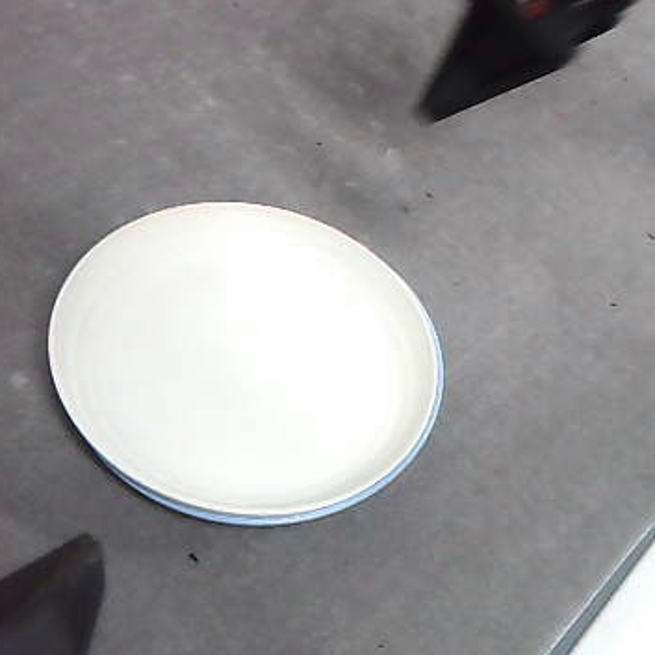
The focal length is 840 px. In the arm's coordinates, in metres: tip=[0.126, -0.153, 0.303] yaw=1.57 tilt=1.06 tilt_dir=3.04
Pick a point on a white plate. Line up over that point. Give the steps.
White plate: at (245, 360)
Where the gripper would land: below the picture
Error right in the picture ~ -0.055 m
Error up in the picture ~ 0.242 m
Picture right, in the arm's axes = (cos(yaw), sin(yaw)) = (cos(1.57), sin(1.57)) = (0.001, 1.000)
Picture up, in the arm's axes = (-sin(yaw), cos(yaw)) = (-1.000, 0.001)
Move = error right * picture right + error up * picture up = -0.055 * (0.001, 1.000) + 0.242 * (-1.000, 0.001) = (-0.242, -0.055) m
Goal = tip + move = (0.126, -0.153) + (-0.242, -0.055) = (-0.116, -0.208) m
Length of the move = sqrt((-0.242)**2 + (-0.055)**2) = 0.248 m
Lined up before moving (within 0.02 m)? 0.248 >= 0.02, so no
